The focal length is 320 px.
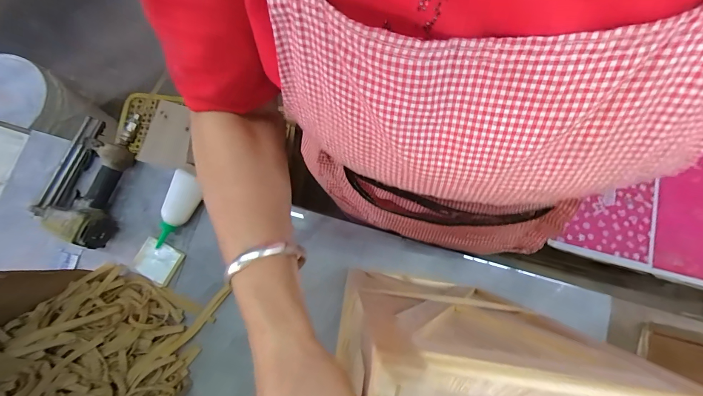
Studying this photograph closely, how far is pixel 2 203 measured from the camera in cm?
61.4

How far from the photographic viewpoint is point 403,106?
175 millimetres

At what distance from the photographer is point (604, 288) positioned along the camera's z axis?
122.1cm

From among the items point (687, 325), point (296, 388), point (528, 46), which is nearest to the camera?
point (528, 46)

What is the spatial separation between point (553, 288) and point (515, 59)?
0.600 m

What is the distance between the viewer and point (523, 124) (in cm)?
17.0

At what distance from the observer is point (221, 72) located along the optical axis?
22.6cm

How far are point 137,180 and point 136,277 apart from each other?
0.621ft

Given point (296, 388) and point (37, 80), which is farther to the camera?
point (37, 80)

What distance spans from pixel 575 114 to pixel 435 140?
0.226 feet

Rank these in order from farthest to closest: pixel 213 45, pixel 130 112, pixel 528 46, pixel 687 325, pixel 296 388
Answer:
pixel 130 112 > pixel 687 325 > pixel 213 45 > pixel 296 388 > pixel 528 46

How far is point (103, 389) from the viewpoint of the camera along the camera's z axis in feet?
1.607

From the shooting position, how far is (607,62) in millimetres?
143

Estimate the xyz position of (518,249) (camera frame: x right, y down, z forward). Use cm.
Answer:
(23.6, 7.3, 45.7)

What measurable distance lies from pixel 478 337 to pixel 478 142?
0.227 m

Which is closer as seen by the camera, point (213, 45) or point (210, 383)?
point (213, 45)

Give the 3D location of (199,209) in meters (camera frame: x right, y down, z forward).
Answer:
(-0.297, 0.022, 0.631)

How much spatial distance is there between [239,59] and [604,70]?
0.212 metres

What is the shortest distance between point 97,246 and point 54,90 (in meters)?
0.785

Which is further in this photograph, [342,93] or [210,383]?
[210,383]

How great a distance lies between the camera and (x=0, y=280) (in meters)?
0.409

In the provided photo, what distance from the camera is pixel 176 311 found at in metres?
0.590

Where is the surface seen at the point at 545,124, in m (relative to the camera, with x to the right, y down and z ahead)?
(0.100, -0.038, 0.166)
